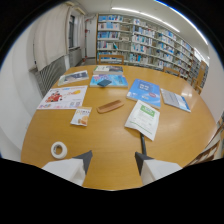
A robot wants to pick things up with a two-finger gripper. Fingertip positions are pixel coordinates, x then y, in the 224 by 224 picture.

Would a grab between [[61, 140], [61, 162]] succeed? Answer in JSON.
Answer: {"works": true}

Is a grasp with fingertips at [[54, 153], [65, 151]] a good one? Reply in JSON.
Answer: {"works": false, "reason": "too_narrow"}

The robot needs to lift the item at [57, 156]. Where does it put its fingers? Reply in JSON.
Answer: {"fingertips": [[53, 159], [65, 141]]}

